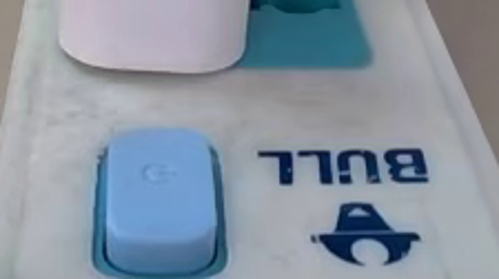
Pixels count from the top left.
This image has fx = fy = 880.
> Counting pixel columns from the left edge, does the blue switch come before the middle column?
yes
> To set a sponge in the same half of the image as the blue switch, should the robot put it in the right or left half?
left
